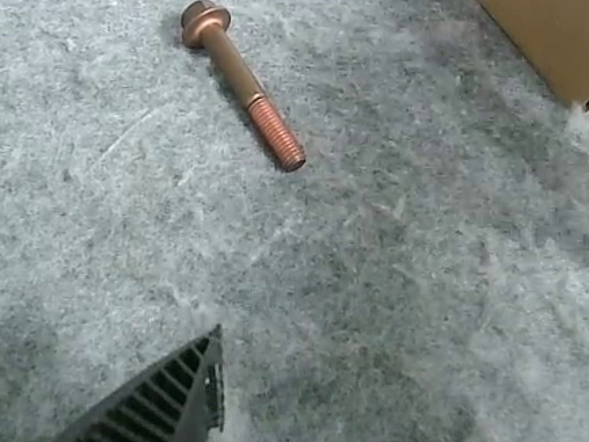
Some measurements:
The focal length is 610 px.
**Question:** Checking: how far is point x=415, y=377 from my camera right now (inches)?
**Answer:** 7.7 inches

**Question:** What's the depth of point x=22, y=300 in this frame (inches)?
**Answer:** 7.0 inches

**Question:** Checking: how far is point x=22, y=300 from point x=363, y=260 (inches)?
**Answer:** 4.4 inches

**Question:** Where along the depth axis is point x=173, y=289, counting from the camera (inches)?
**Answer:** 7.5 inches

